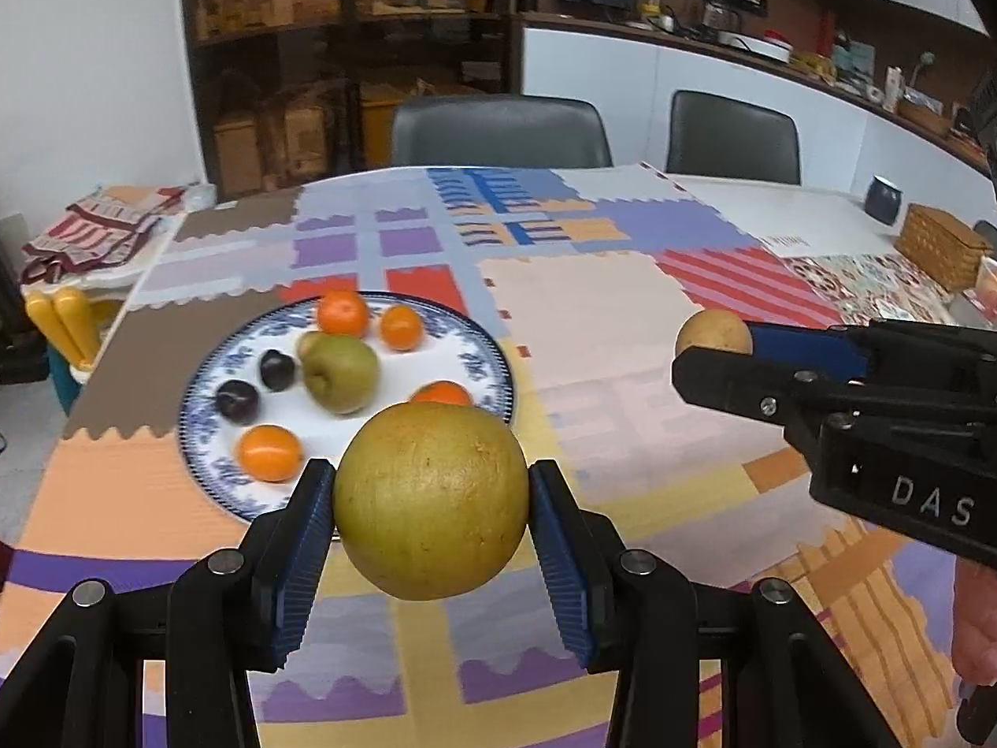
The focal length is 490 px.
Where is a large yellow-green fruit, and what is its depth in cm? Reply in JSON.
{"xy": [429, 503], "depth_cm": 9.9}
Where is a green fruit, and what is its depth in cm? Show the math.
Pixel: (338, 368)
Opposite edges: (340, 335), (340, 414)
Size in pixels = 414 - 335 = 79 px
True size ≈ 4.7 cm
Distance from the camera = focal length * true size / size in pixels = 490 * 4.7 / 79 = 29.2 cm
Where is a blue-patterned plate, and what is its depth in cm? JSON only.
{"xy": [456, 350], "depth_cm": 33.9}
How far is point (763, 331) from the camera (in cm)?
14.3
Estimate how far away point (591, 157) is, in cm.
73.3
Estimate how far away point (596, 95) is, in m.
1.085
